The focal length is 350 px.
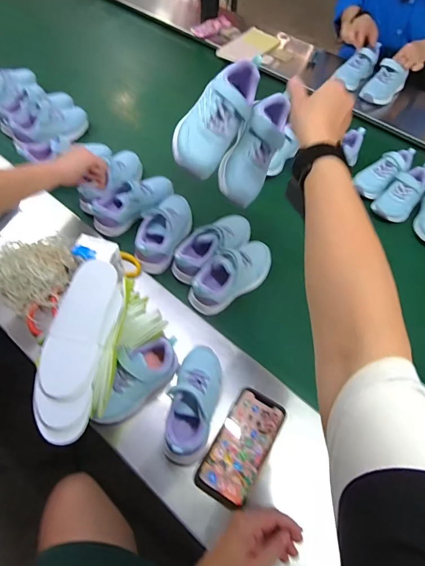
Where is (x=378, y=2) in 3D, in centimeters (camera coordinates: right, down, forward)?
(52.3, -88.5, 110.5)

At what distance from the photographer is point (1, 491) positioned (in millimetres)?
1056

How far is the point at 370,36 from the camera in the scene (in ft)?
3.332

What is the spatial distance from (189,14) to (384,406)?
6.733ft

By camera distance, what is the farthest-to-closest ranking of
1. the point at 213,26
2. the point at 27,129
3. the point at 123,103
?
the point at 123,103
the point at 213,26
the point at 27,129

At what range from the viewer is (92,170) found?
27.54 inches

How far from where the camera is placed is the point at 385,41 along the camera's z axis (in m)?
1.143

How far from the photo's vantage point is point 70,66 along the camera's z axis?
1253mm

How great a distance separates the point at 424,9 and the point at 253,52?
506 mm

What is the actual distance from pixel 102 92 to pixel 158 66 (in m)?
0.233

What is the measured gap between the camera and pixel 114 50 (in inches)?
50.37

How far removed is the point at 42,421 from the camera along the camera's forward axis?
40.6 centimetres

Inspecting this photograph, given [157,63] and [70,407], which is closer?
[70,407]

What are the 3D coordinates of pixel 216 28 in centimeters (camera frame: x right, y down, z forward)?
(1.5, -87.9, 120.9)

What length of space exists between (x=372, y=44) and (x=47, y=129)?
0.951m

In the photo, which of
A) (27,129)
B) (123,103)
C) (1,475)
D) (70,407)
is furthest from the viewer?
(123,103)

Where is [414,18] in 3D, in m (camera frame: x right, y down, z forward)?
(0.606, -0.795, 1.054)

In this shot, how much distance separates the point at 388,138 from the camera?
86.4 cm

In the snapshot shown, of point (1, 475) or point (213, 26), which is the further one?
point (213, 26)

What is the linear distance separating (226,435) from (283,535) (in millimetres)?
136

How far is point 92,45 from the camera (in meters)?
1.253

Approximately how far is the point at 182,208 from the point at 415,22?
96.7 centimetres

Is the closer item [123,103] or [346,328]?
[346,328]
